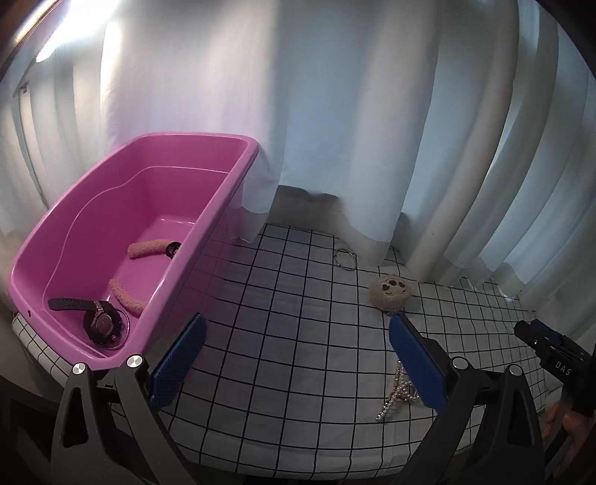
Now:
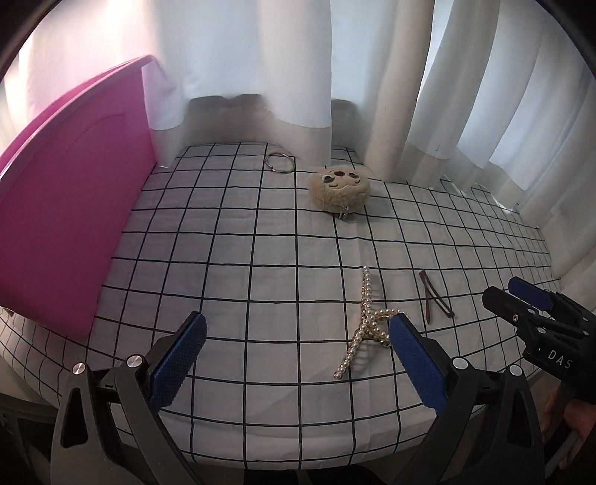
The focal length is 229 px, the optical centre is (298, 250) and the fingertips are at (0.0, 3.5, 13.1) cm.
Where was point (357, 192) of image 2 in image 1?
[403, 299]
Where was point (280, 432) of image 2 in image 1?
[338, 453]
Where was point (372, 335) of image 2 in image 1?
[400, 395]
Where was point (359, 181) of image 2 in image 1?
[405, 290]
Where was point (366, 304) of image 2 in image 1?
[400, 376]
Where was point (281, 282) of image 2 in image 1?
[347, 359]
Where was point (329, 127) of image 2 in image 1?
[390, 241]
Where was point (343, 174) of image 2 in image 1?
[395, 284]
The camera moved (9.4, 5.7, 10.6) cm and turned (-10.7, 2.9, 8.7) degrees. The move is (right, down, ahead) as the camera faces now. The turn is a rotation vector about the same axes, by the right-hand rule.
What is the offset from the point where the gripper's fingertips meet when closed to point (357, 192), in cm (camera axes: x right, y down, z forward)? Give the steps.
Match in image 1: (403, 299)
Lens distortion: too large to triangulate
Depth by eye ≈ 25.5 cm
Right of the camera ≈ 6.9 cm
Down from the camera ≈ -6.7 cm
Offset = (right, down, depth) − fingertips = (6.9, -6.7, 25.5) − (0.0, 3.5, 13.1) = (6.9, -10.2, 12.4) cm
Between the fingers? no
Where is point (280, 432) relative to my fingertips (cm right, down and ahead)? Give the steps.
Match in image 1: (338, 453)
Lens distortion: too large to triangulate
Depth by eye ≈ 15.0 cm
Right of the camera ≈ -1.5 cm
Down from the camera ≈ 15.6 cm
Offset = (right, down, depth) − fingertips = (-1.5, 15.6, 15.0) − (0.0, 3.5, 13.1) = (-1.5, 12.1, 1.9) cm
Between the fingers? no
